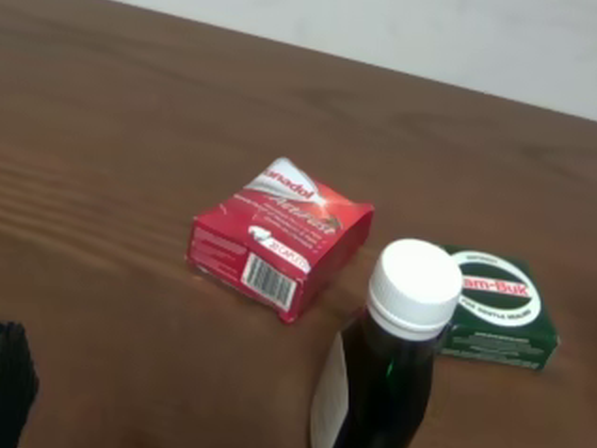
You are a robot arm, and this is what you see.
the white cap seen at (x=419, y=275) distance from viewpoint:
8.0 in
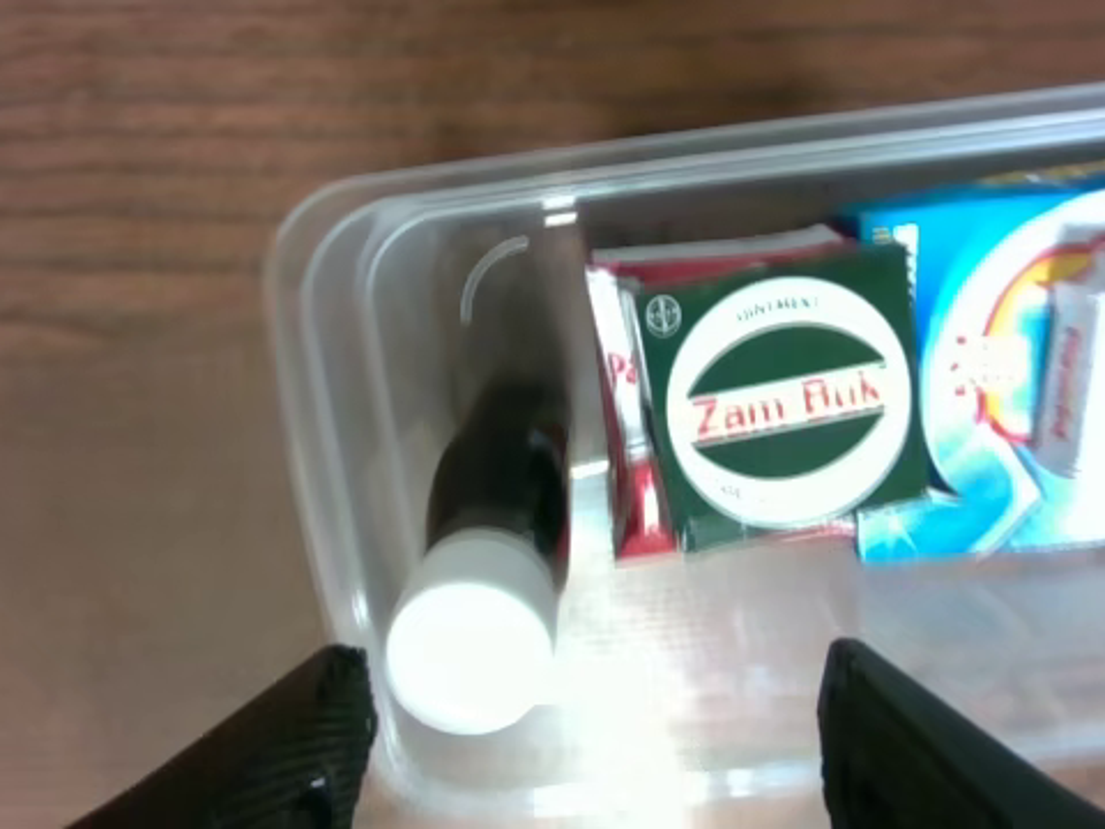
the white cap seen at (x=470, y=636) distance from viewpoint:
5.1 in
